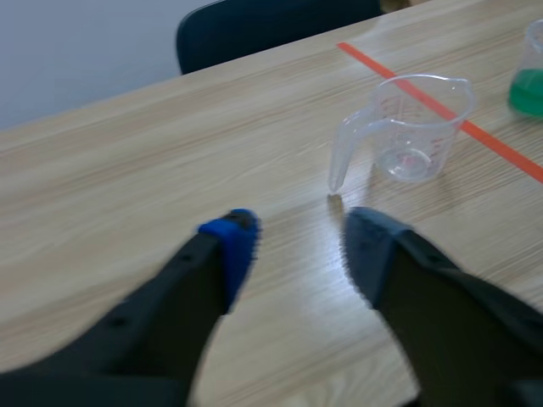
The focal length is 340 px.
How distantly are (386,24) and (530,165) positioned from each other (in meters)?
0.440

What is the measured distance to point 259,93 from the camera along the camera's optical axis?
52.9 centimetres

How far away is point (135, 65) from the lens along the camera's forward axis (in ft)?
2.878

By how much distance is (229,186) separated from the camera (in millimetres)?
394

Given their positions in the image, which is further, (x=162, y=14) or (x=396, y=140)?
(x=162, y=14)

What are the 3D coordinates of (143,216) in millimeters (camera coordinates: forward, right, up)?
(377, -147, -8)

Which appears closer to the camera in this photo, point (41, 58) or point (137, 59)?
point (41, 58)

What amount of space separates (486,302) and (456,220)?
278 mm

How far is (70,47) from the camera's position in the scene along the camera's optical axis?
2.274 ft

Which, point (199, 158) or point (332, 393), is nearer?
point (332, 393)

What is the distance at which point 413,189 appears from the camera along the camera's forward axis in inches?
14.00

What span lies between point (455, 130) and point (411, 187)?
0.077 meters

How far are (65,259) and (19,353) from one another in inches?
3.74

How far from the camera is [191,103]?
0.533 metres

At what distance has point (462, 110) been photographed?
1.015 feet

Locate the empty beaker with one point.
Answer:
[411,127]

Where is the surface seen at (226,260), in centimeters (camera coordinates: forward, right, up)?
(12.0, -1.7, -1.8)

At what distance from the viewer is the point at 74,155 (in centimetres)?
47.5
